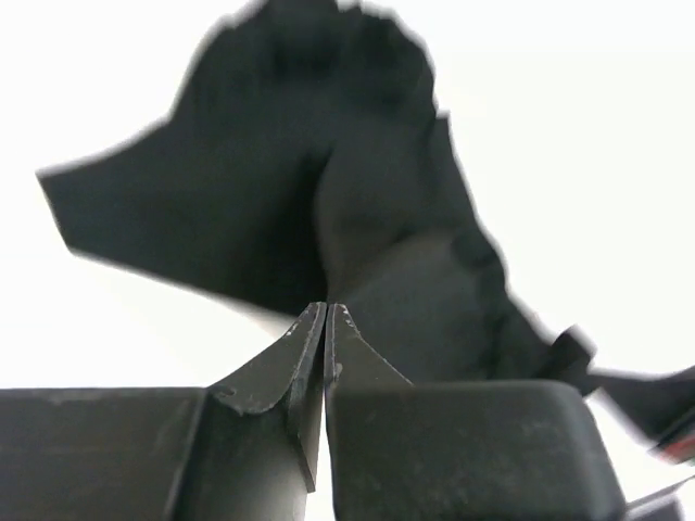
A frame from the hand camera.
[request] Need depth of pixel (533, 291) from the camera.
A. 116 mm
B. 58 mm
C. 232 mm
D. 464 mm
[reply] D.
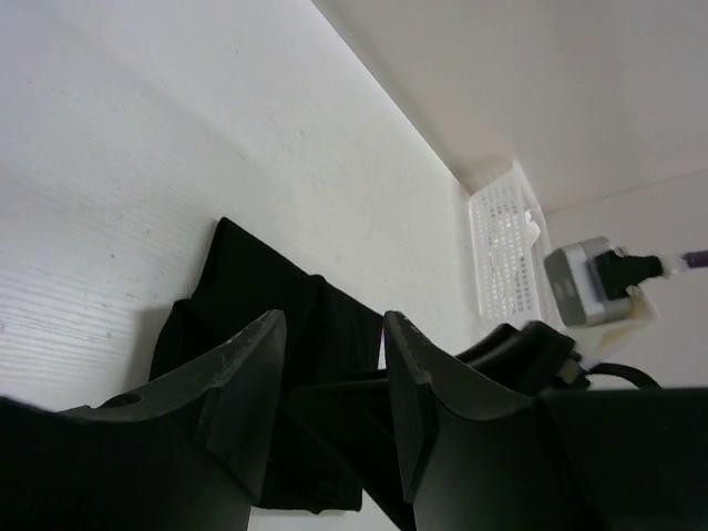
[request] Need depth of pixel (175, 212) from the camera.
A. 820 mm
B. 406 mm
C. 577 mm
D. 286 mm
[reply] D.
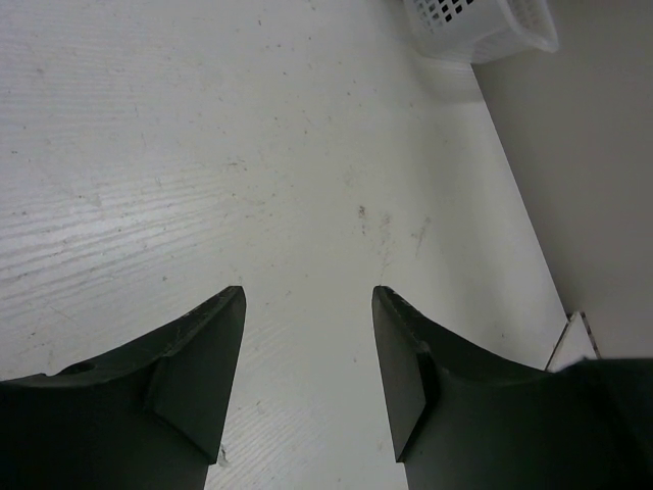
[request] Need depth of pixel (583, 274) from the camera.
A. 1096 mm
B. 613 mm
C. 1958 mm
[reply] B.
